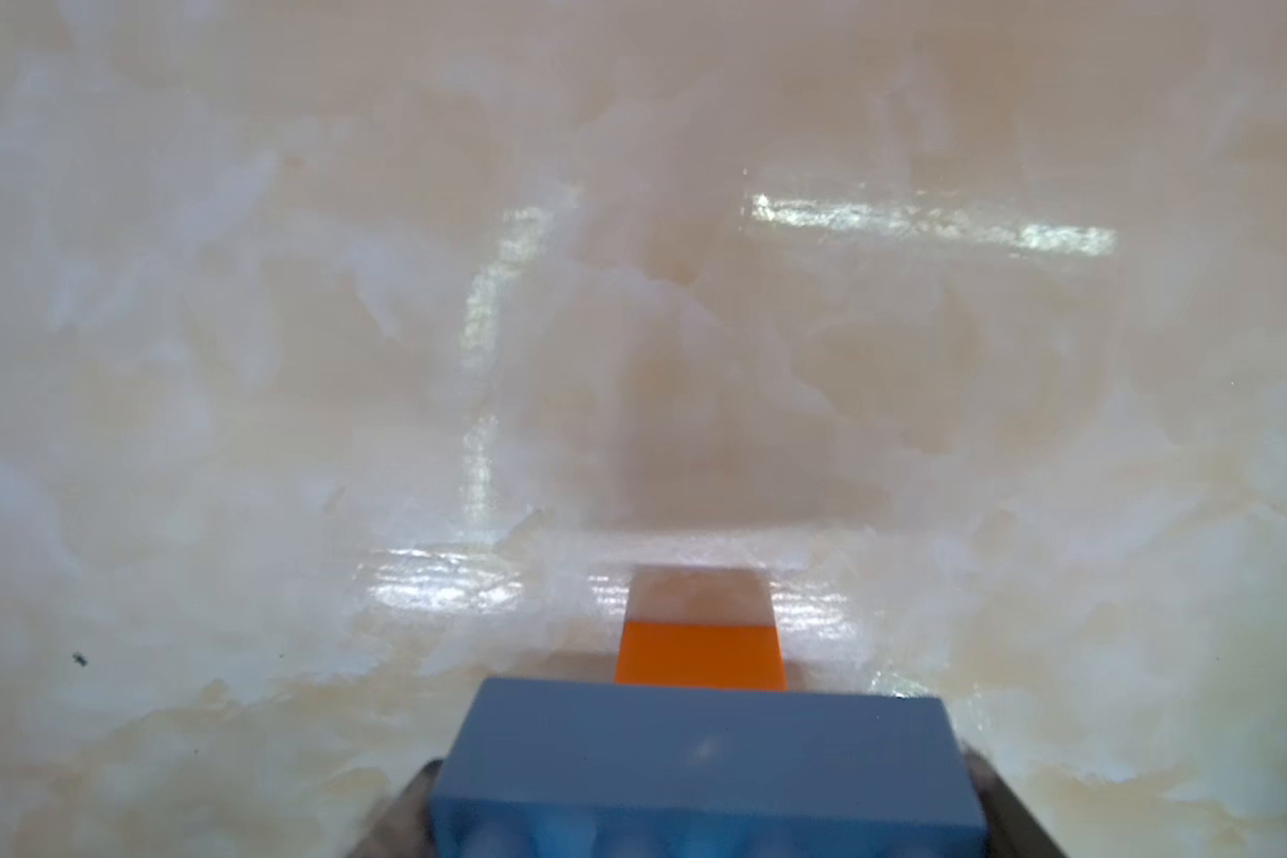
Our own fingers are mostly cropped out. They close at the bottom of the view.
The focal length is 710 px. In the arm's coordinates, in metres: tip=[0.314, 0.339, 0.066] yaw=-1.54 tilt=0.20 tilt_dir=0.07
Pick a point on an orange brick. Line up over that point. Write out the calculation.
Orange brick: pixel (672, 654)
Spot straight below the gripper: (689, 816)
Offset right in the image ~ -0.003 m
Offset up in the image ~ -0.006 m, ignoring height (the point only appears above the landing spot because of the viewpoint)
Image right, in the arm's axes = (cos(yaw), sin(yaw)) = (cos(-1.54), sin(-1.54)) = (0.031, -1.000)
Image up, in the arm's axes = (-sin(yaw), cos(yaw)) = (1.000, 0.031)
Move = offset right * image right + offset up * image up = -0.003 * (0.031, -1.000) + (-0.006) * (1.000, 0.031) = (-0.006, 0.003) m
Goal = tip + move = (0.314, 0.339) + (-0.006, 0.003) = (0.308, 0.342) m
Distance to move = sqrt((-0.006)**2 + 0.003**2) = 0.007 m
Lined up already (within 0.02 m)? 0.007 < 0.02, so yes
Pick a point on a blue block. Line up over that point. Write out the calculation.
Blue block: pixel (707, 857)
Spot straight below the gripper: (689, 816)
Offset right in the image ~ 0.002 m
Offset up in the image ~ 0.012 m, ignoring height (the point only appears below the landing spot because of the viewpoint)
Image right, in the arm's axes = (cos(yaw), sin(yaw)) = (cos(-1.54), sin(-1.54)) = (0.031, -1.000)
Image up, in the arm's axes = (-sin(yaw), cos(yaw)) = (1.000, 0.031)
Move = offset right * image right + offset up * image up = 0.002 * (0.031, -1.000) + 0.012 * (1.000, 0.031) = (0.012, -0.002) m
Goal = tip + move = (0.314, 0.339) + (0.012, -0.002) = (0.326, 0.337) m
Distance to move = sqrt(0.012**2 + (-0.002)**2) = 0.012 m
Lined up already (within 0.02 m)? 0.012 < 0.02, so yes
